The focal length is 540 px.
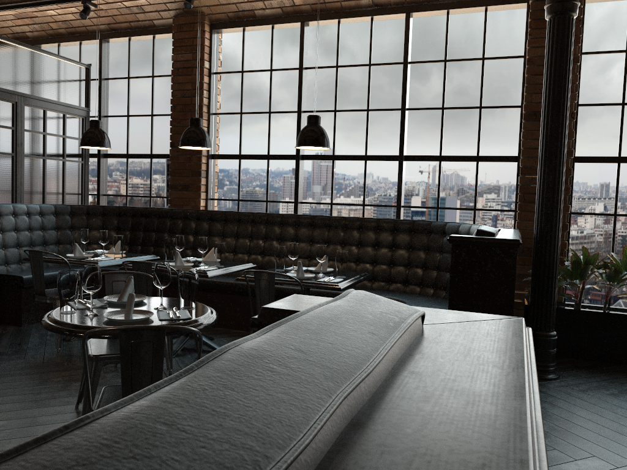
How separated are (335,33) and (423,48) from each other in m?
1.04

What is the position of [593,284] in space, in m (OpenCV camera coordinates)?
(2.79, 0.49, 5.43)

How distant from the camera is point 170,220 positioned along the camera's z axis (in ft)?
21.3

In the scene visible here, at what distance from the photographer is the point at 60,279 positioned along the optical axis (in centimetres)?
263

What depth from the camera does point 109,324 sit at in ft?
8.11

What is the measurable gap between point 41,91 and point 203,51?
2.04m

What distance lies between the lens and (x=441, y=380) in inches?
24.1

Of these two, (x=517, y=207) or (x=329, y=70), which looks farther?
(x=329, y=70)

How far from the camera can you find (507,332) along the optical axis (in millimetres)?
865

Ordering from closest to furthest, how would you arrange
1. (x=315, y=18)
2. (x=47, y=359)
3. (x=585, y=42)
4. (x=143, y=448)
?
1. (x=143, y=448)
2. (x=47, y=359)
3. (x=585, y=42)
4. (x=315, y=18)

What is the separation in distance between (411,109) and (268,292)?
3.12 m

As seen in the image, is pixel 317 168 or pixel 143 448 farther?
pixel 317 168

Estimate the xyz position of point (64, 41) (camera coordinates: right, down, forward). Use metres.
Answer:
(-3.45, -2.69, 7.53)

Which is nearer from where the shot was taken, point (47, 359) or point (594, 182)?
point (47, 359)

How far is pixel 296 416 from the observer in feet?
1.35

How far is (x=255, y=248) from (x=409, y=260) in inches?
67.6

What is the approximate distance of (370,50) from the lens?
610 cm

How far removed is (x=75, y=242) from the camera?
17.5ft

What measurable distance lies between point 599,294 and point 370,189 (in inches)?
102

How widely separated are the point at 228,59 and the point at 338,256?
3.61 m

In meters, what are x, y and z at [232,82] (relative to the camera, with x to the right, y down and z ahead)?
(-1.00, -1.90, 6.74)

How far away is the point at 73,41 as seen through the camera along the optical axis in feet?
24.6

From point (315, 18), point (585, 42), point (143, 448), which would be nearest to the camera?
point (143, 448)
